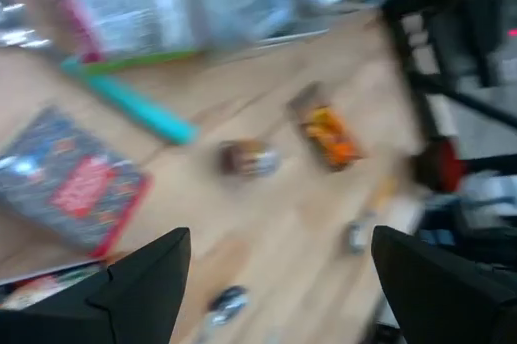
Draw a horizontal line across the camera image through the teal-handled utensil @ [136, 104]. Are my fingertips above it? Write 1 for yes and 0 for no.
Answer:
0.
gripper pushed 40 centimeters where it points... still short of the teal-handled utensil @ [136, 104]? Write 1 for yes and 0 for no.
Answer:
0
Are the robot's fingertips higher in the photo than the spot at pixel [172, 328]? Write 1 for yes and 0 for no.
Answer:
1.
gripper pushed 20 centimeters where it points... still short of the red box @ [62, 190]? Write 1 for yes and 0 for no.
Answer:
0
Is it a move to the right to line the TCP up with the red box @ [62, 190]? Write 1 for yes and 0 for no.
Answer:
0
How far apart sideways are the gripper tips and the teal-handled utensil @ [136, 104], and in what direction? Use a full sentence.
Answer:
I need to move sideways to line up with the teal-handled utensil @ [136, 104], and the move is 10 centimeters left.
